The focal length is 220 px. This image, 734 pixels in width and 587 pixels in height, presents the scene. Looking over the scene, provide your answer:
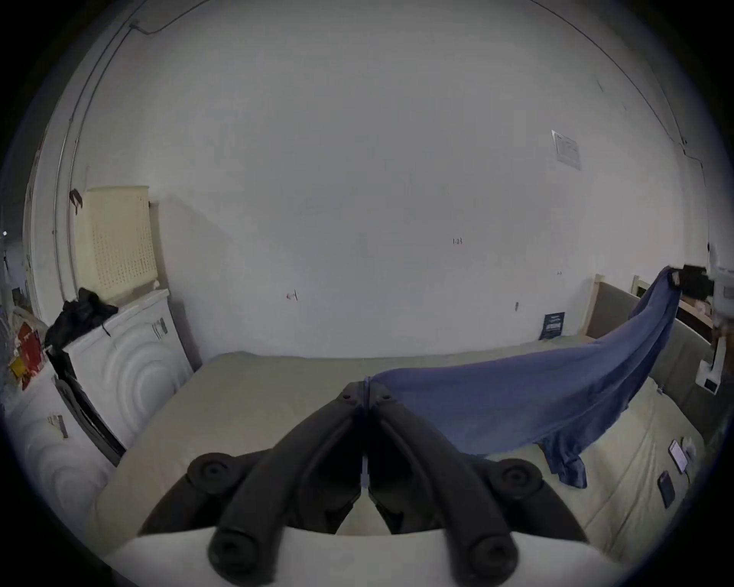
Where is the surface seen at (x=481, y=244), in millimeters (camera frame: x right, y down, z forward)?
(447, -198, 763)

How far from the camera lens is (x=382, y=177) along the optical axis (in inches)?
27.17

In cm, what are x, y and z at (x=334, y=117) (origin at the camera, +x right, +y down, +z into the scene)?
(-12.0, -64.8, 61.4)

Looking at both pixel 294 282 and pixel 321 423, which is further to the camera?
pixel 294 282

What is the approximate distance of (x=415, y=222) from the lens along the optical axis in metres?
0.741

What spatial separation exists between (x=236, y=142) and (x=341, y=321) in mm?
862

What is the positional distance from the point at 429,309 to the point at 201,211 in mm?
1050

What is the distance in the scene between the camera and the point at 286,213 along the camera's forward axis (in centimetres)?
72.5

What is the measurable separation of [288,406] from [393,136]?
3.235ft

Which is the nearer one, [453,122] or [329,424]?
[329,424]

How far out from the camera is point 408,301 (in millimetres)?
831

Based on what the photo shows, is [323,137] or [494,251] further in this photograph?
[494,251]

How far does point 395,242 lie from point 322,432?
0.744m

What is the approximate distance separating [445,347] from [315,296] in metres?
0.591

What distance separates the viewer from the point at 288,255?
77.3 cm

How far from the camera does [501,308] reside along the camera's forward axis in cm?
84.8

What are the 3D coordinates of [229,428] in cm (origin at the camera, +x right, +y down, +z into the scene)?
(-40.9, 39.8, 48.0)

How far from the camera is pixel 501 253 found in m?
0.775

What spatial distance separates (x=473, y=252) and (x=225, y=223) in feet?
3.276

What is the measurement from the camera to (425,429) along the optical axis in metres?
0.068

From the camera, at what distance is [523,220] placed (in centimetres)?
72.9
